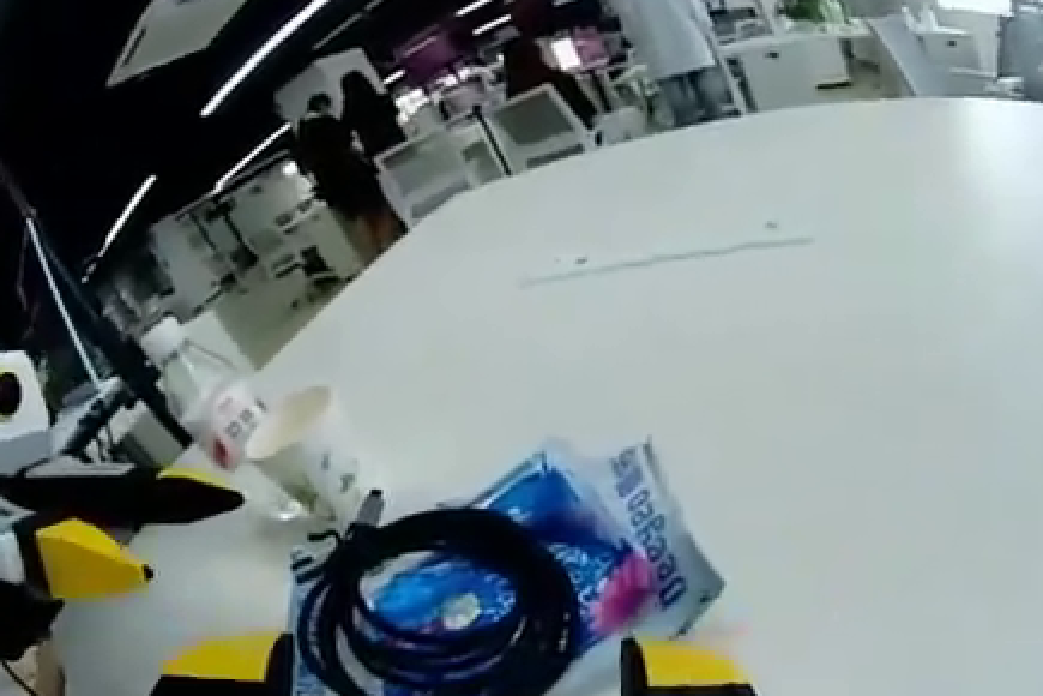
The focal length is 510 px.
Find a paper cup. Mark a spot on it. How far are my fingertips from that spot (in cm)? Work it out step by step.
Where the fingertips would meet: at (493, 625), depth ≈ 12.8 cm
Paper cup: at (300, 447), depth ≈ 29.0 cm
Ahead = object depth - fingertip depth = 29.0 - 12.8 = 16.2 cm
Right of the fingertips ≈ -10.0 cm
Down from the fingertips ≈ -3.8 cm
Straight-line distance = √(ahead² + right² + down²) = √(16.2² + (-10.0)² + (-3.8)²) = 19.4 cm
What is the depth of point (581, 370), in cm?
35.0
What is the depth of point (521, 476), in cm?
26.3
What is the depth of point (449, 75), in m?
3.005
